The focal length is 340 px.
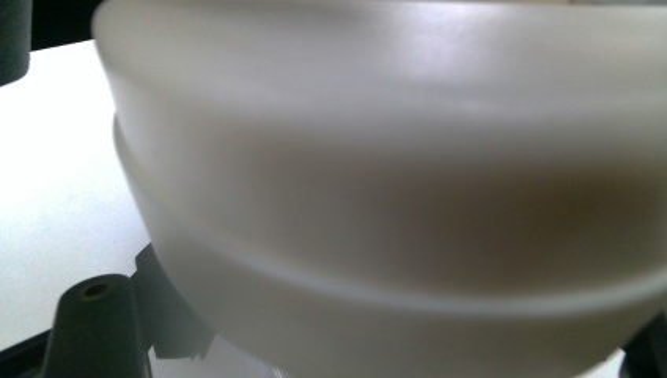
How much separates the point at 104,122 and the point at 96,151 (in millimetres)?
36

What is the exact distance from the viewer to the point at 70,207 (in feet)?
0.55

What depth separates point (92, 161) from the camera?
0.19m

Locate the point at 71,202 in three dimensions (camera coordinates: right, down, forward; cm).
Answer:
(-13.0, 0.6, 17.0)

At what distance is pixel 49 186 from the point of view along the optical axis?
0.581 feet

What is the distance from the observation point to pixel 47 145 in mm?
204

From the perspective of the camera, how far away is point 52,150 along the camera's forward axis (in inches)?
7.91

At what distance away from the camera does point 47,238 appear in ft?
0.50

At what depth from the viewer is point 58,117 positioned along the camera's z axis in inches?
8.96

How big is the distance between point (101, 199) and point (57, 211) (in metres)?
0.02

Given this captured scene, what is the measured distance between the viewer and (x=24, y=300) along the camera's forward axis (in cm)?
13.0

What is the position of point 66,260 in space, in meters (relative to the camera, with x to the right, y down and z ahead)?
(-0.113, 0.030, 0.144)

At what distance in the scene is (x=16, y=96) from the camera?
0.24 metres

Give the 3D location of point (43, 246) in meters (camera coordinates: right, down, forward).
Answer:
(-0.127, 0.025, 0.149)
